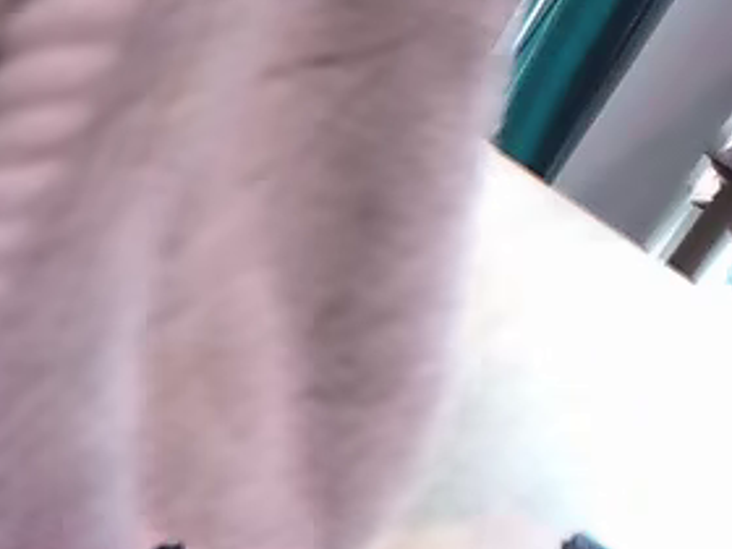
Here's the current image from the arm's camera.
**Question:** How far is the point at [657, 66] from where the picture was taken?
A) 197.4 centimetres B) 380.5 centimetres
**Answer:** A

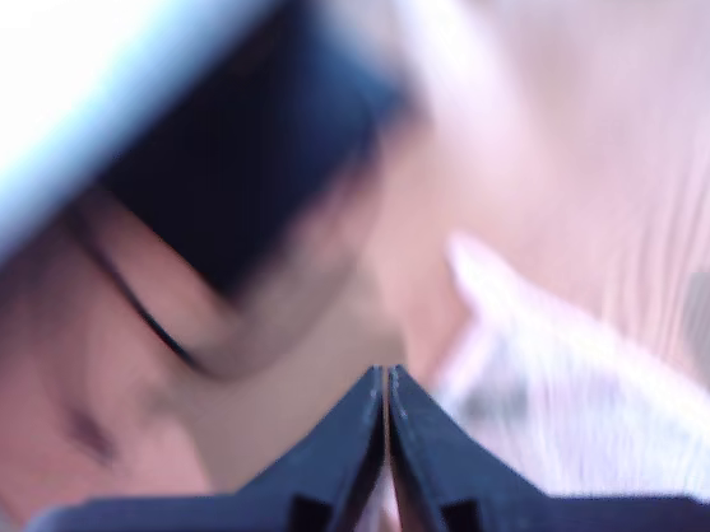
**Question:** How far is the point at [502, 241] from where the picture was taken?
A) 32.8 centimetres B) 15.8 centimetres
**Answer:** A

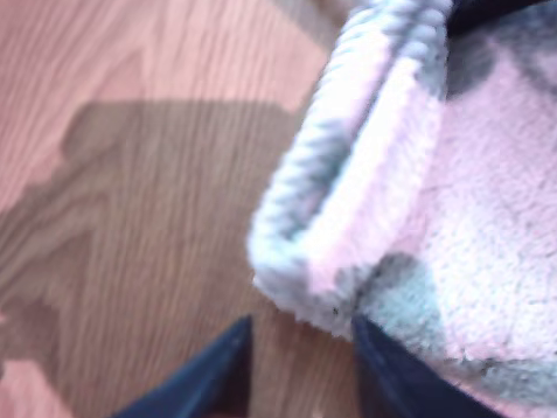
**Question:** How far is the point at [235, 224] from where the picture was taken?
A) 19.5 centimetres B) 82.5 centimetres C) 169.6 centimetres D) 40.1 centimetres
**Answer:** A

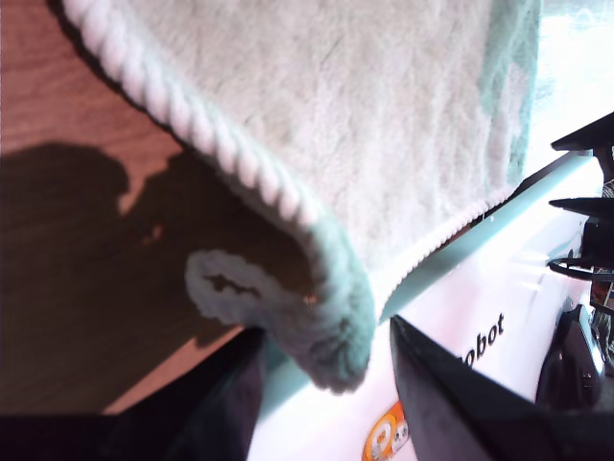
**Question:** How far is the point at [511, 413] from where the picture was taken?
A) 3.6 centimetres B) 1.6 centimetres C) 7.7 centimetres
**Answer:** C

